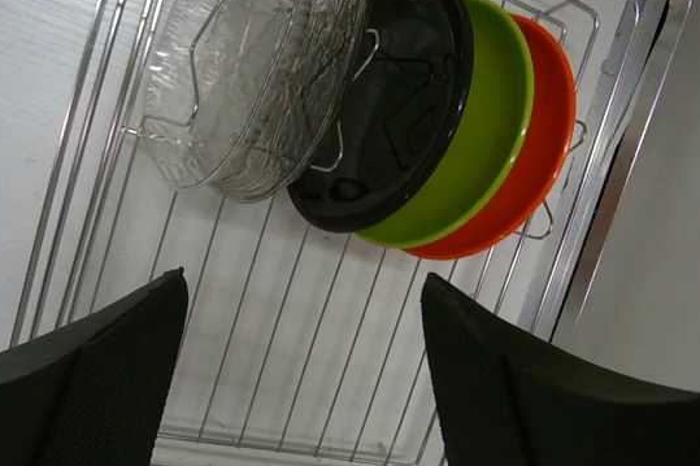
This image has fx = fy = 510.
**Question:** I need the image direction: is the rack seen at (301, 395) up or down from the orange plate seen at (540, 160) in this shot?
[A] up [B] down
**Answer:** B

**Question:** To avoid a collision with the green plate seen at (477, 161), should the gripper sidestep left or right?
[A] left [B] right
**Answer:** A

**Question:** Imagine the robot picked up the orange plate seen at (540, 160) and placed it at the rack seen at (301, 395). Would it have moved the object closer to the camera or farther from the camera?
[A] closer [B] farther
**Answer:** B

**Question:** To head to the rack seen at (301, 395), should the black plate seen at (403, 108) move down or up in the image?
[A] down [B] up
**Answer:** A

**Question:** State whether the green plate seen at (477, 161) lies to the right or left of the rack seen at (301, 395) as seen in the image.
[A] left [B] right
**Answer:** B

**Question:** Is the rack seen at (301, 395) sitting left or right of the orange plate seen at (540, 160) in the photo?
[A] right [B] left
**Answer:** B

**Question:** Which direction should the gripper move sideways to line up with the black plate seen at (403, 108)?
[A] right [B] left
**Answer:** A

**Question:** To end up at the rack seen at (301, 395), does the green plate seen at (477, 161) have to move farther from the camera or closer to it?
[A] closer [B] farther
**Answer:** B

